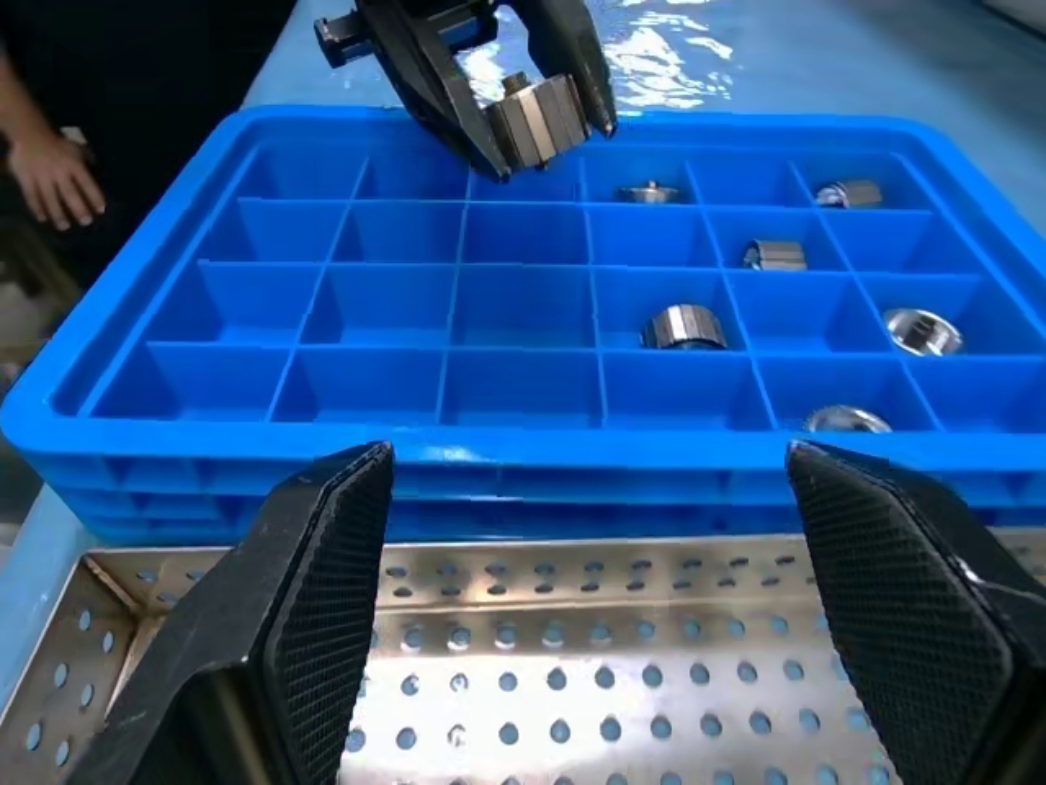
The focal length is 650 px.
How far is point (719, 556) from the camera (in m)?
0.19
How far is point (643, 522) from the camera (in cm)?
20.4
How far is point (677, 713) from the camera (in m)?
0.19
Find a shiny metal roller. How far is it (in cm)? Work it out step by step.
Pixel: (680, 326)
Endpoints: (644, 327), (721, 327)
Size in pixels = 721 − 644 = 77 px
Physical size ≈ 2.9 cm
Depth = focal length × physical size / size in pixels = 650 × 2.9 / 77 = 24.5 cm
